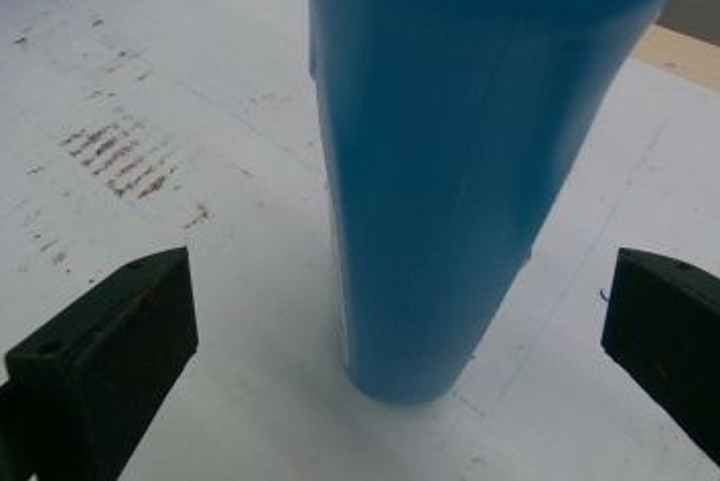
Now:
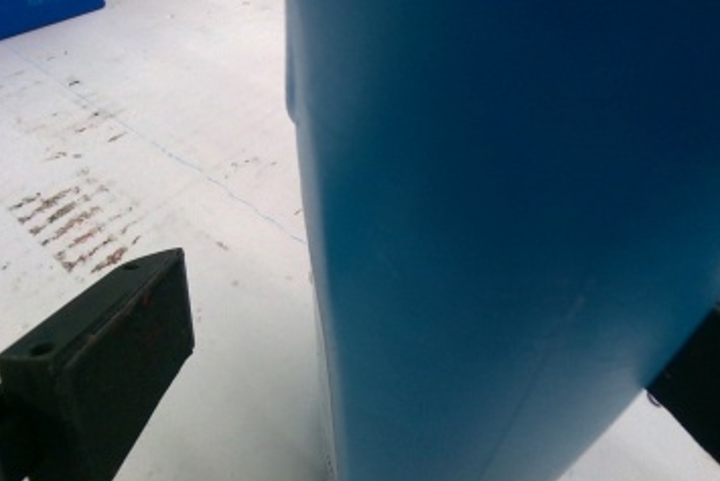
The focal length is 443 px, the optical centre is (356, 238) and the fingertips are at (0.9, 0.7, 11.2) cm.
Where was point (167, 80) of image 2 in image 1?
[184, 18]
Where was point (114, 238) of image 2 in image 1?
[154, 168]
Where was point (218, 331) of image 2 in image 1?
[247, 244]
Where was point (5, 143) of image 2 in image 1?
[45, 83]
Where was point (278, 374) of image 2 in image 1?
[299, 276]
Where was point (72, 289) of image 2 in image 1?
[124, 211]
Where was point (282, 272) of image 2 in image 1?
[299, 196]
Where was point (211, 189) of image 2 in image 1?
[234, 124]
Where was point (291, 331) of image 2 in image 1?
[307, 243]
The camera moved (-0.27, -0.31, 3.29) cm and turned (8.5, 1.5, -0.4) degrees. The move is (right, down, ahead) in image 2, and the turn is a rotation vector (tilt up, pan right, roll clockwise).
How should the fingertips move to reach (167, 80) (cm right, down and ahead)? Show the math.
Same point in image 1: (184, 18)
Lens distortion: small
Without the rotation = (184, 18) rotated by (-8.5, -1.5, 0.4) degrees = (182, 92)
Disparity in x = 182 − 167 = 15 px
Pixels from centre = 182 − 356 = -174 px
Depth = (focal length × move right − pixels from centre × move ahead) / disparity = (443 × (-0.27) − (-174) × 3.29) / 15 = (-119.61 − (-572.46)) / 15 = 452.85 / 15 = 30.2 cm
Right of the camera ≈ -13.0 cm
Down from the camera ≈ -10.9 cm
Offset = (right, down, depth) − fingertips = (-13.0, -10.9, 30.2) − (0.9, 0.7, 11.2) = (-13.9, -11.6, 19.0) cm
Would closing now pinch that exact spot? no
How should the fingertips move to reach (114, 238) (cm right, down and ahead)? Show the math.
Same point in image 1: (154, 168)
Lens distortion: small
Without the rotation = (154, 168) rotated by (-8.5, -1.5, 0.4) degrees = (143, 232)
Disparity in x = 143 − 114 = 29 px
Pixels from centre = 143 − 356 = -213 px
Depth = (focal length × move right − pixels from centre × move ahead) / disparity = (443 × (-0.27) − (-213) × 3.29) / 29 = (-119.61 − (-700.77)) / 29 = 581.16 / 29 = 20.0 cm
Right of the camera = (x − centre x) × depth / focal length = (114 − 356) × 20.0 / 443 = -10.9 cm
Down from the camera = (y − centre y) × depth / focal length = (238 − 238) × 20.0 / 443 = 0.0 cm
Offset = (right, down, depth) − fingertips = (-10.9, 0.0, 20.0) − (0.9, 0.7, 11.2) = (-11.8, -0.7, 8.8) cm
Would closing now pinch that exact spot? no
